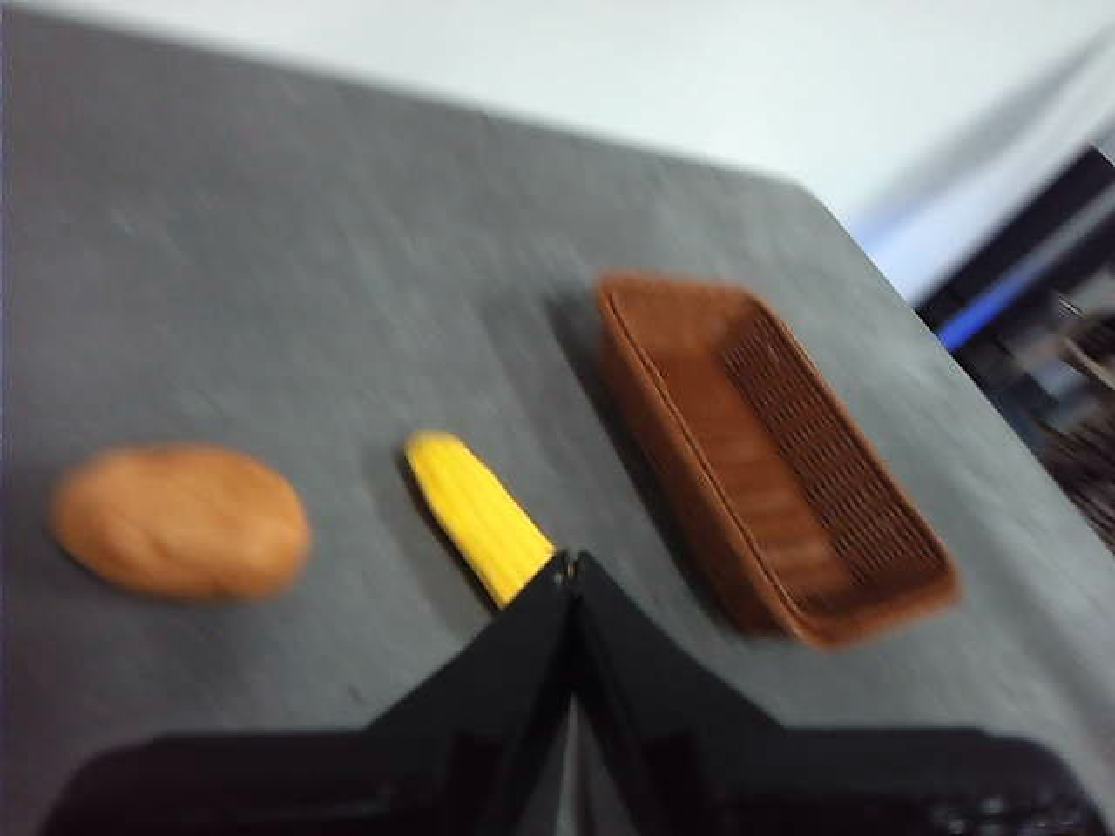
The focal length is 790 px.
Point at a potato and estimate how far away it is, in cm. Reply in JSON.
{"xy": [180, 519], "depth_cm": 30.5}
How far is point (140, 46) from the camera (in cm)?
58.6
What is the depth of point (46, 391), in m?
0.373
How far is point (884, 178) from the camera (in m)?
1.207
